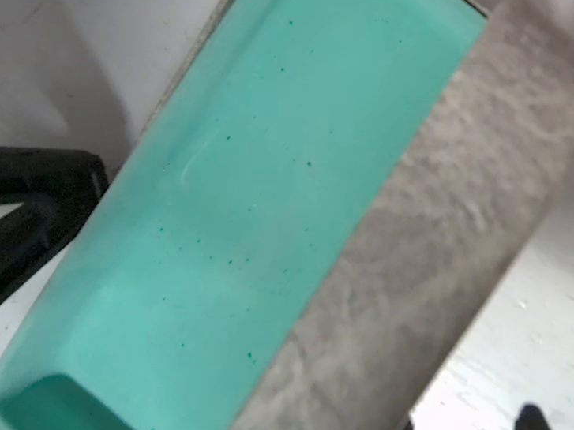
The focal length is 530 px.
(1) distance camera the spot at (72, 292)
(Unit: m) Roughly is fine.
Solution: 0.17 m, roughly.
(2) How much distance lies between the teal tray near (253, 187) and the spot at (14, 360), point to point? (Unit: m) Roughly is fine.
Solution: About 0.08 m.
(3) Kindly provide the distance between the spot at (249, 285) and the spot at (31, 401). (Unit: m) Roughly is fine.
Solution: They're about 0.07 m apart.
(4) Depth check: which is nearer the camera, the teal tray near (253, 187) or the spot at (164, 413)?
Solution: The teal tray near (253, 187) is nearer.
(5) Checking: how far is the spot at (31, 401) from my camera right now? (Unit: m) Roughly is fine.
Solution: It's about 0.18 m away.
